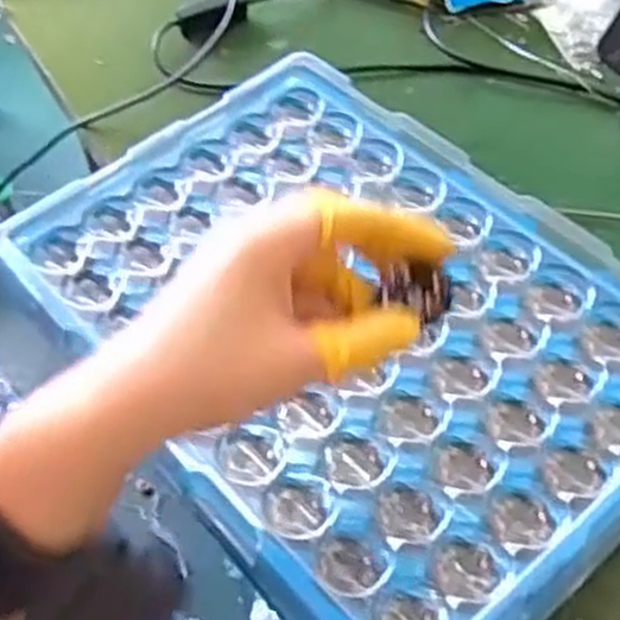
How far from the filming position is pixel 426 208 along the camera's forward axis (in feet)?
1.935

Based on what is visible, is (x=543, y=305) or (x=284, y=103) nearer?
(x=543, y=305)

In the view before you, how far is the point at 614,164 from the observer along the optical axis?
632 millimetres

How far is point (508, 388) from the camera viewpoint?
19.64 inches

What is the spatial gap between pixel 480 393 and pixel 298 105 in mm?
272

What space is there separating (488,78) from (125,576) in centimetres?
49.1

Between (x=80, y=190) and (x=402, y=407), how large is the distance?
258mm

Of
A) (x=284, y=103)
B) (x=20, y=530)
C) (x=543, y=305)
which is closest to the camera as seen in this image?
(x=20, y=530)

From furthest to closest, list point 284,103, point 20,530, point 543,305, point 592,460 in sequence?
1. point 284,103
2. point 543,305
3. point 592,460
4. point 20,530

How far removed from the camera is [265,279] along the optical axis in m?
0.321

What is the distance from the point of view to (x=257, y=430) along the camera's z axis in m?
0.486

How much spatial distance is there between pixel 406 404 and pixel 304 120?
243 mm

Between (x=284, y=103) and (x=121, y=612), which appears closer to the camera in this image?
(x=121, y=612)

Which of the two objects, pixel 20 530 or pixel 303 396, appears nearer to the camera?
pixel 20 530

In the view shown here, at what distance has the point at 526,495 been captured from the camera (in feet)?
1.519

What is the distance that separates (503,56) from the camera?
70.5cm

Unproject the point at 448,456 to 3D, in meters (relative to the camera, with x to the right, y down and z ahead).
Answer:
(0.072, 0.076, 0.479)

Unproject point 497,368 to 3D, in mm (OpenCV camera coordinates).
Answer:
(101, 32, 497)

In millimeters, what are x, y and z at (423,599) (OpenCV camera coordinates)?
(52, 135, 429)

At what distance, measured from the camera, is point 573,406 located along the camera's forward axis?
0.486 meters

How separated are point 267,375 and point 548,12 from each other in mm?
536

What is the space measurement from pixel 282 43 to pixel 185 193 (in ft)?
0.678

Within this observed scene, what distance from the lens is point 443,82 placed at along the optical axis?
2.250ft
